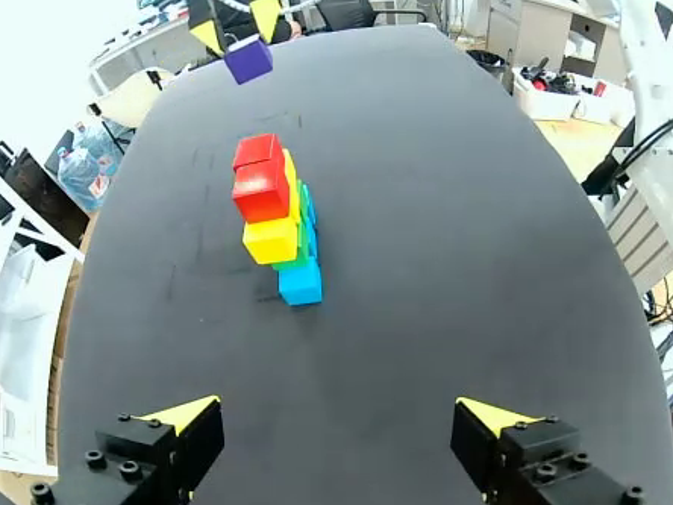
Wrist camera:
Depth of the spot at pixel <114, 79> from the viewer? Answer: 7.0 ft
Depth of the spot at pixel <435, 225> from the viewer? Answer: 1.0 ft
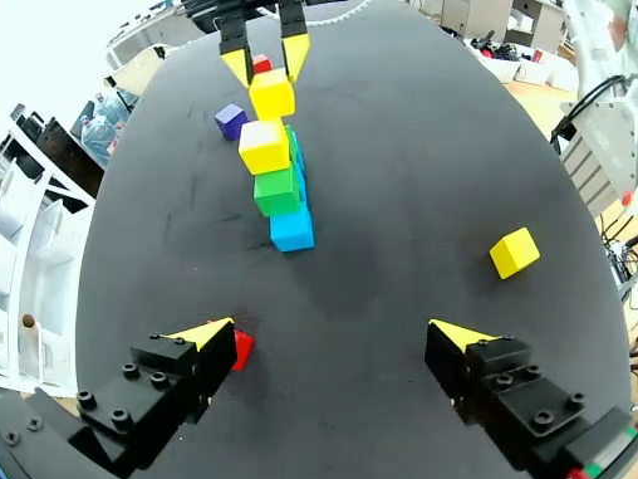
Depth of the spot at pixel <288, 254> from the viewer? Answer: 0.8 ft
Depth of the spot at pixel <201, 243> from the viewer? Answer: 0.8 ft
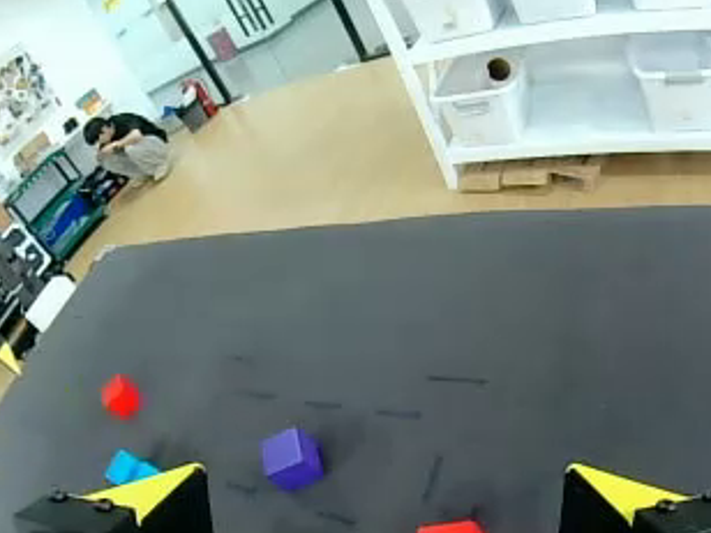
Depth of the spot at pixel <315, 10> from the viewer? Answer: 12.2 ft
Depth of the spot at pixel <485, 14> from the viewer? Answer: 4.2 ft
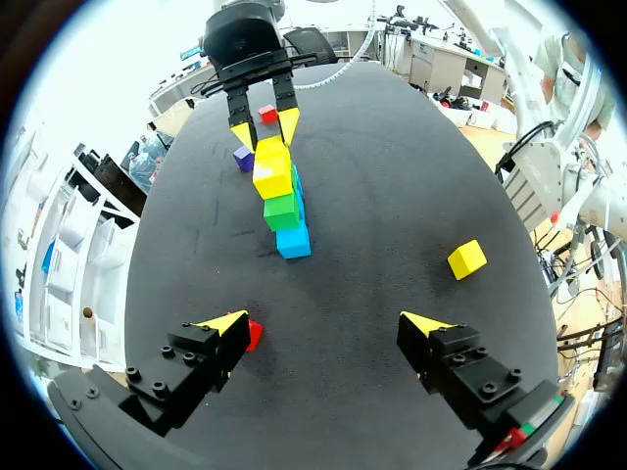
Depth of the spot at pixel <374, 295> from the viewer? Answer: 0.7 ft
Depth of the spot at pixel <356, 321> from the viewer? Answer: 0.6 ft
